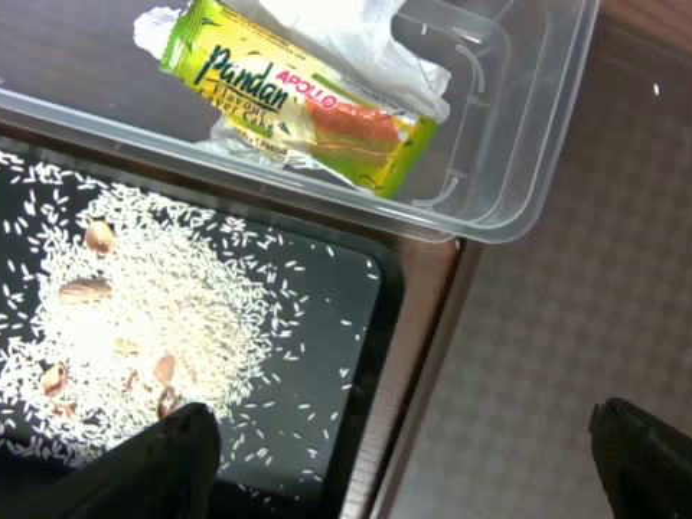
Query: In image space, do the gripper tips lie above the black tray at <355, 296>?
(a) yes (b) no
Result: (b)
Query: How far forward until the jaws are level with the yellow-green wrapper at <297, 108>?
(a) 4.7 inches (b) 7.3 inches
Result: (b)
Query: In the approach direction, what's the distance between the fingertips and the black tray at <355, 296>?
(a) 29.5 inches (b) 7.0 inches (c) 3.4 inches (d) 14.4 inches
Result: (b)
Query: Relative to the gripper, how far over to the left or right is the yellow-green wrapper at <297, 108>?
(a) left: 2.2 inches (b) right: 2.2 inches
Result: (a)
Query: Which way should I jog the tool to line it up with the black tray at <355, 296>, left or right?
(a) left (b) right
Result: (a)
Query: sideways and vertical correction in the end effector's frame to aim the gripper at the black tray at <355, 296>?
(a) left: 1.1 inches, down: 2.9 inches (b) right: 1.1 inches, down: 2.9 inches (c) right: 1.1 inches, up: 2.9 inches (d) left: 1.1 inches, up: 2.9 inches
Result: (a)
